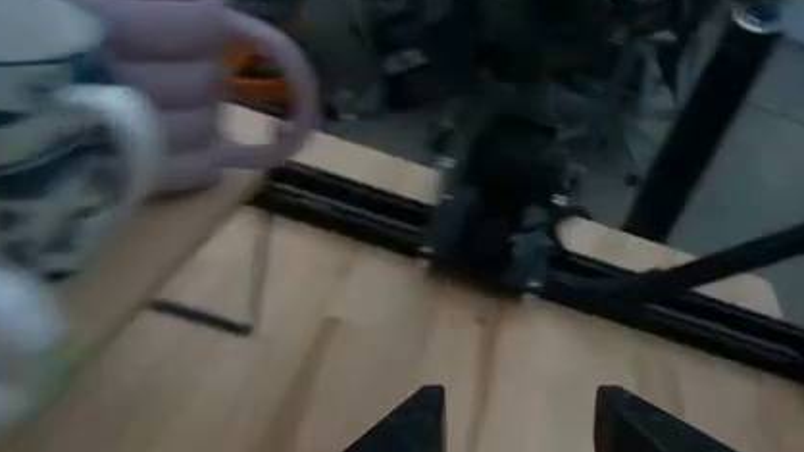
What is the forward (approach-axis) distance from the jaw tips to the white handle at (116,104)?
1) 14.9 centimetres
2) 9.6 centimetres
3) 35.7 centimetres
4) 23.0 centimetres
1
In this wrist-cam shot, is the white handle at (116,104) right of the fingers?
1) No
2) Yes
1
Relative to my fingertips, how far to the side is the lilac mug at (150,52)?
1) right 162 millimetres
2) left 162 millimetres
2
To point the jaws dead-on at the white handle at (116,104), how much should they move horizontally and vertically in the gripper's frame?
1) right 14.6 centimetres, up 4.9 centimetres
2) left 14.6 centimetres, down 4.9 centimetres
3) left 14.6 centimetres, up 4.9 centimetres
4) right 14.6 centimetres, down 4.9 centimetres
3
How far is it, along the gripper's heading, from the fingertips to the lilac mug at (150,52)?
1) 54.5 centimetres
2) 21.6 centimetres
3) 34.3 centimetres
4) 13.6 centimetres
2
